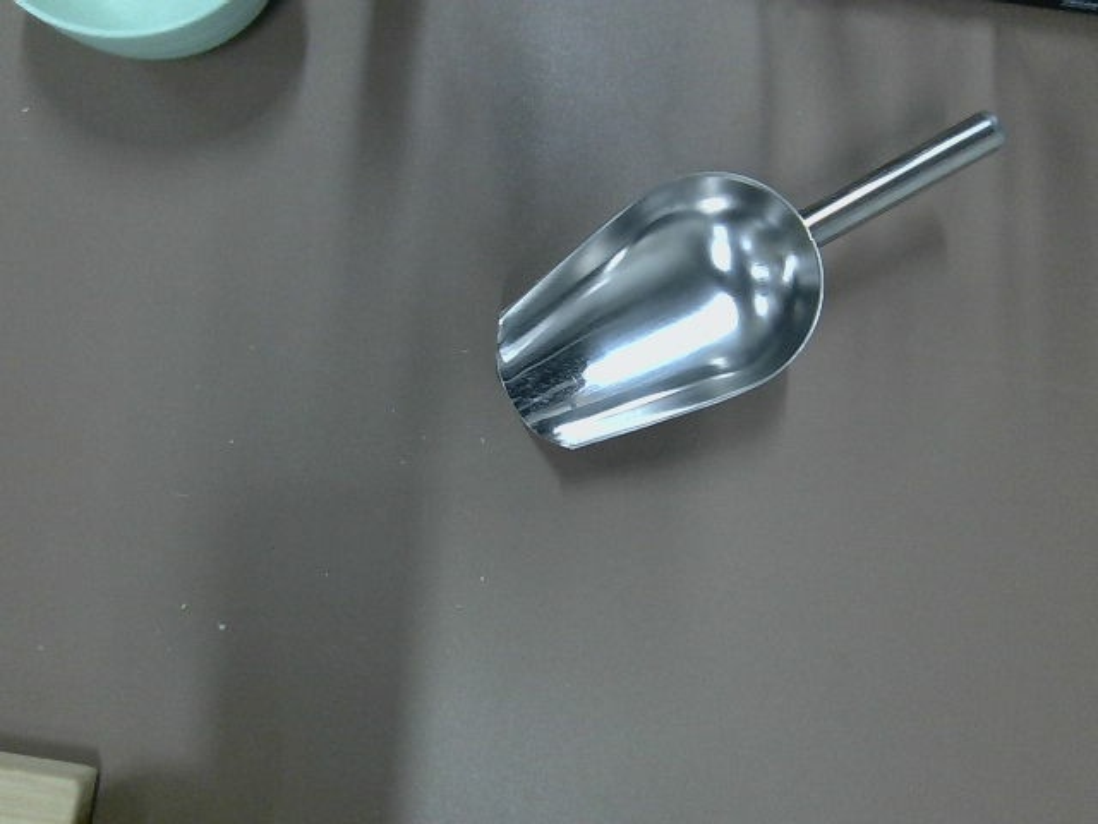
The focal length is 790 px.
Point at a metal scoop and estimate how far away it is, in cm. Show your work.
Location: (688, 301)
Edges: (723, 174), (789, 362)
Size in the image = sqrt((789 - 723)^2 + (362 - 174)^2) = 199 px
Physical size ≈ 8.6 cm
Depth = focal length * physical size / size in the image = 790 * 8.6 / 199 = 34.1 cm
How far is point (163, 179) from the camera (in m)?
0.38
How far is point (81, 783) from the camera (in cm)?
33.3
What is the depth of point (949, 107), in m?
0.40
